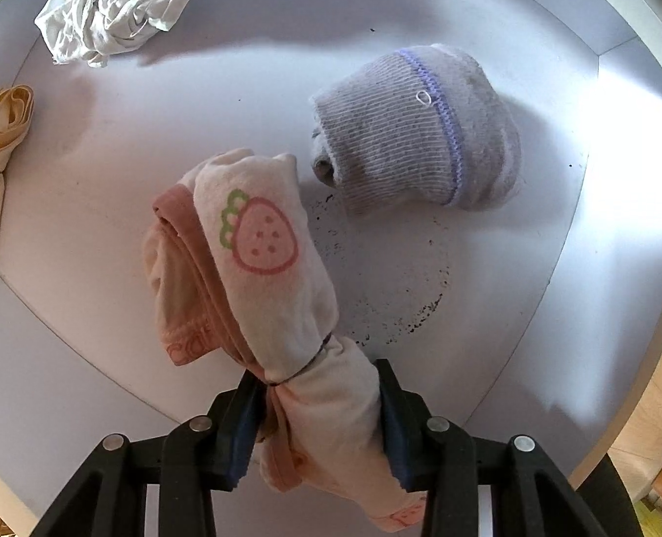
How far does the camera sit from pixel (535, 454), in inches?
2.2
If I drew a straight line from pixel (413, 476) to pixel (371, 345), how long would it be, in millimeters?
98
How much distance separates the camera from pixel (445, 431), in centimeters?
7.0
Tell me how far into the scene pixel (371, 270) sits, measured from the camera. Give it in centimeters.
15.4
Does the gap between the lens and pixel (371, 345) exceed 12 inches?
No
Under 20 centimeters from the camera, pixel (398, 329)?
Yes
